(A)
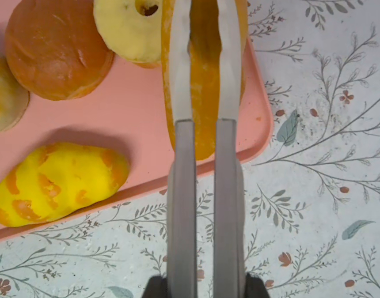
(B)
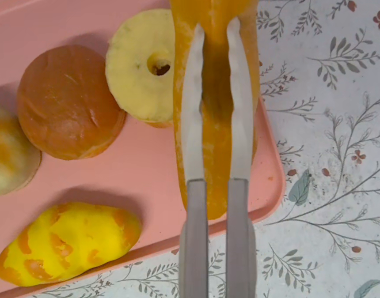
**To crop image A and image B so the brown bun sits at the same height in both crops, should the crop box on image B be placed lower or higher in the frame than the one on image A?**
lower

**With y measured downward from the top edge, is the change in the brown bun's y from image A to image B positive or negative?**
positive

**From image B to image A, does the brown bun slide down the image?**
no

